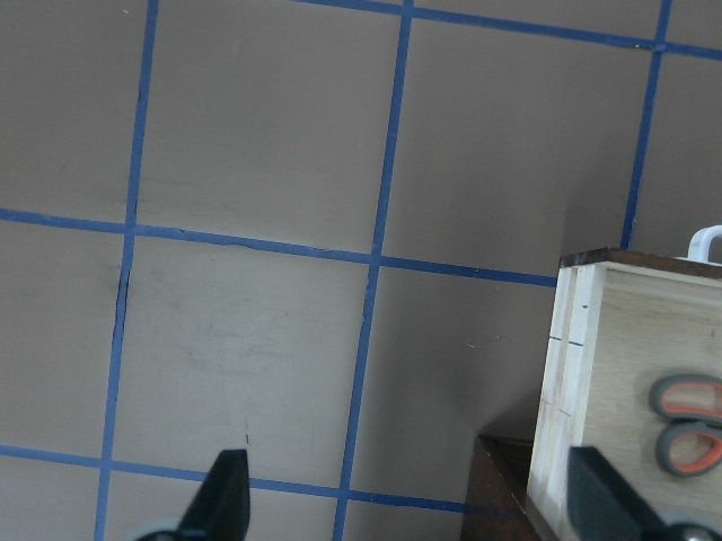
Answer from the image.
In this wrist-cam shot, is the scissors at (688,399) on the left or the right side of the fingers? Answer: Right
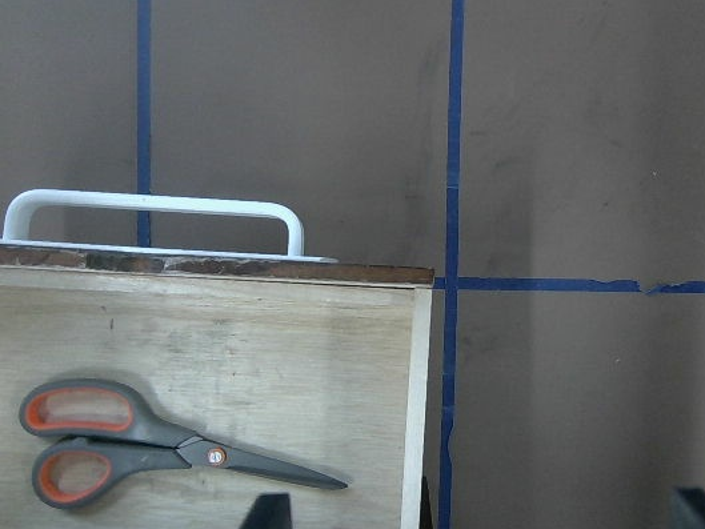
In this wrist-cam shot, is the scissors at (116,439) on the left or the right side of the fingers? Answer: Left
